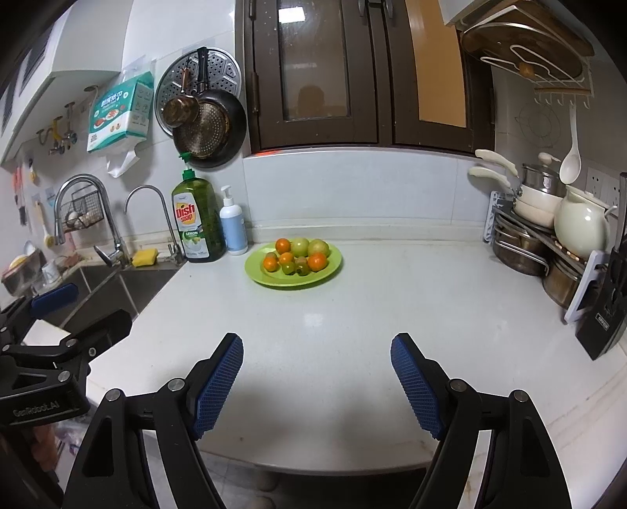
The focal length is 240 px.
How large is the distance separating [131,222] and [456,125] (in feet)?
3.807

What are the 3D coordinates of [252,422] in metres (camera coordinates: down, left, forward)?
(0.185, 0.078, 0.241)

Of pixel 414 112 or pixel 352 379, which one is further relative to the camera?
pixel 414 112

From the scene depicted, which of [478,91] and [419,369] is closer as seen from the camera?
[419,369]

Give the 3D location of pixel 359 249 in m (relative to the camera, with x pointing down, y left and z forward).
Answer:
(-0.052, -0.112, 0.623)

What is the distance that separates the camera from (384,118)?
56.4cm

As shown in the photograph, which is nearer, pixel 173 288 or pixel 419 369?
pixel 419 369

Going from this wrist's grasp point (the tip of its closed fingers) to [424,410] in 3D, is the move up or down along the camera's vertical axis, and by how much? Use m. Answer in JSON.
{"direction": "down", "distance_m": 0.018}

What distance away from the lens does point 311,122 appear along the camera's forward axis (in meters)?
0.589

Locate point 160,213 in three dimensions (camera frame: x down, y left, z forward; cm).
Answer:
(-18.7, 52.9, 67.9)

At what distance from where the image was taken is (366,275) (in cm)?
51.3

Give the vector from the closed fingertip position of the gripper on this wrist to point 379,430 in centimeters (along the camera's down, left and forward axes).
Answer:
(14.9, -7.1, 9.7)

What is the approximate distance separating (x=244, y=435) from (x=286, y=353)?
5.53 inches

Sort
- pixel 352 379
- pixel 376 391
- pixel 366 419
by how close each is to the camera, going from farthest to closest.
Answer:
pixel 352 379 → pixel 376 391 → pixel 366 419

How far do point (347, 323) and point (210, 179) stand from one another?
55.0cm

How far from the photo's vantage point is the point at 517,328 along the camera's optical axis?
1.057 feet

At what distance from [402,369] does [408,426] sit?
0.639ft

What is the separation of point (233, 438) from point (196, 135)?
660mm

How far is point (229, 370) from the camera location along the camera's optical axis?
0.321ft

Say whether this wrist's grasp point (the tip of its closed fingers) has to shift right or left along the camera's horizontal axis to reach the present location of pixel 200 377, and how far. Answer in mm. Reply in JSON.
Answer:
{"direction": "left", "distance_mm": 46}

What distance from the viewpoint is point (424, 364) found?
8.8 cm

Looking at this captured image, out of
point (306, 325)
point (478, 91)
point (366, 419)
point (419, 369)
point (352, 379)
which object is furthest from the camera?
point (478, 91)

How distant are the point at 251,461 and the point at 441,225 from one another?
705 mm

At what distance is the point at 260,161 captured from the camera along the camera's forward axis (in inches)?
23.25

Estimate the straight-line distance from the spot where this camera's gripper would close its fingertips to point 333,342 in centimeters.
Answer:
24.0

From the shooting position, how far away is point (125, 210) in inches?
18.82

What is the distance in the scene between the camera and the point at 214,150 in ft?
1.760
